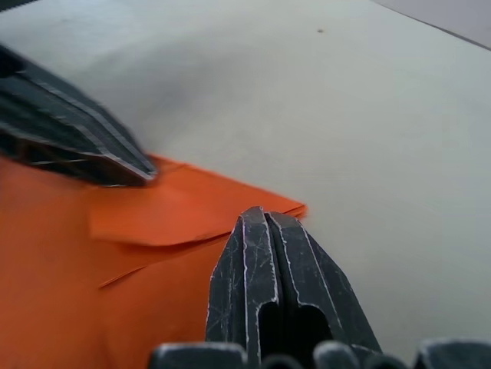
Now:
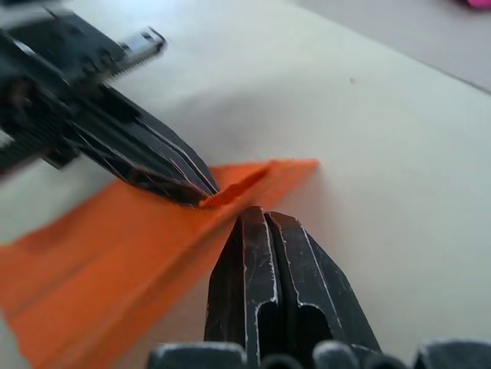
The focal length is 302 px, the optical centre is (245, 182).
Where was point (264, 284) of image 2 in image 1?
on the gripper
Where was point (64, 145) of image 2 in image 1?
out of view
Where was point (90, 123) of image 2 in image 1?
out of view
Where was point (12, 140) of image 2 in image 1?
out of view
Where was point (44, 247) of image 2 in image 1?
out of view
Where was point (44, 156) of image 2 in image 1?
out of view
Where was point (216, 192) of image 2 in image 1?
moved
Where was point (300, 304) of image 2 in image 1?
on the gripper
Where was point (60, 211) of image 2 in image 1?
out of view
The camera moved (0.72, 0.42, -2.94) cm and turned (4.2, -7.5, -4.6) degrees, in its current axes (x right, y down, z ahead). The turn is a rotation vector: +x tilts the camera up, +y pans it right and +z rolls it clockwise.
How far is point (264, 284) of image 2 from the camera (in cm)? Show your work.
In image 1: it moves with the camera, so can't triangulate
Depth ~ 6.0 cm
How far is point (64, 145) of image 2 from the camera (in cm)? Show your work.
In image 1: out of view, so can't triangulate
Depth ~ 12.7 cm
